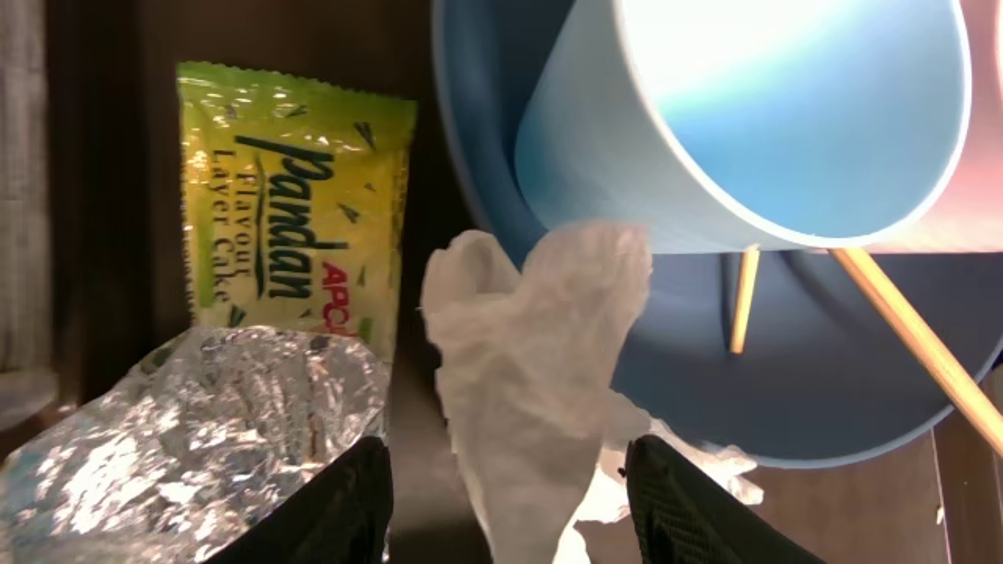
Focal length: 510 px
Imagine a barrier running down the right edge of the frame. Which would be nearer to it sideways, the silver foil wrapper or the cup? the cup
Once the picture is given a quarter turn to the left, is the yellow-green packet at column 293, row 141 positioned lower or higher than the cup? lower
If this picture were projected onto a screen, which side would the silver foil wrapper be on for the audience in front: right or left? left
